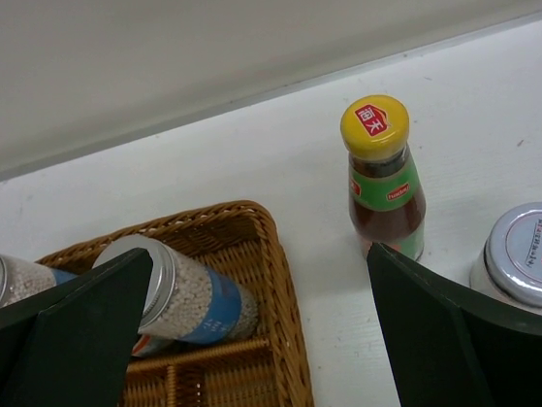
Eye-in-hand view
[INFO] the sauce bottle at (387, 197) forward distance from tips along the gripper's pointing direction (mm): 63
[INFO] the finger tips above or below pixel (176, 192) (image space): below
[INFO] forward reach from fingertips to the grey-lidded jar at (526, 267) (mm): 33
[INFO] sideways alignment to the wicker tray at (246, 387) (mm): 16 to the left
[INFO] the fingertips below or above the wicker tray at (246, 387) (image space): above
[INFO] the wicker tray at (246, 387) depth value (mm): 328
